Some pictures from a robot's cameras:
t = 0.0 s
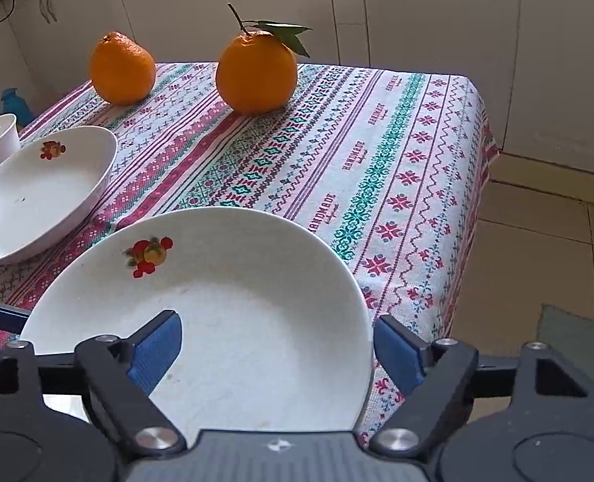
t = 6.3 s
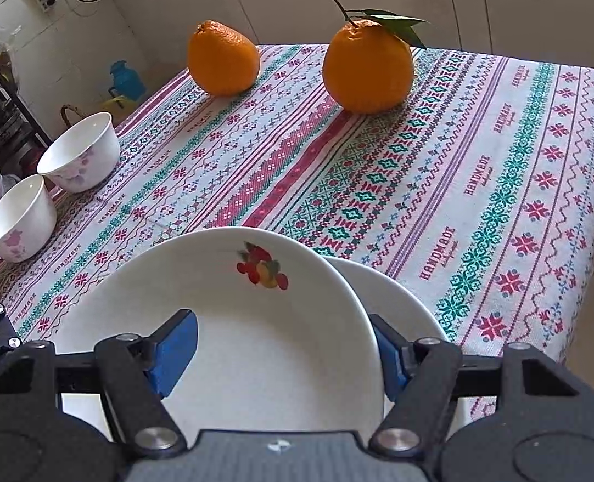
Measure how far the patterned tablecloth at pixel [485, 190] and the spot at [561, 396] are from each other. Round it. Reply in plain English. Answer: It comes to 8 inches.
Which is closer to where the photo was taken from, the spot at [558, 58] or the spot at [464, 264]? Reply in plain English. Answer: It's the spot at [464, 264].
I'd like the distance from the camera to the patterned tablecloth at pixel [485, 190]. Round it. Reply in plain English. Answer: Looks like 10 inches.
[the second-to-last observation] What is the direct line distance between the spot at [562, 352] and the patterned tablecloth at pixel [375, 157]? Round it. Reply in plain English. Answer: Straight line: 27 inches.
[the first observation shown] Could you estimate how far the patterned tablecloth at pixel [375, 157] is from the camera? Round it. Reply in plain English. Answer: It's roughly 13 inches from the lens.
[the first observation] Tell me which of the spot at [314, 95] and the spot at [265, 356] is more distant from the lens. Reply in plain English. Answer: That would be the spot at [314, 95].
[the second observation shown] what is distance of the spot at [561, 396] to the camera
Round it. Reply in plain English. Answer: About 3 inches.
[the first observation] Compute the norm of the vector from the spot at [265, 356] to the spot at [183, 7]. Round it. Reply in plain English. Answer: About 48 inches apart.
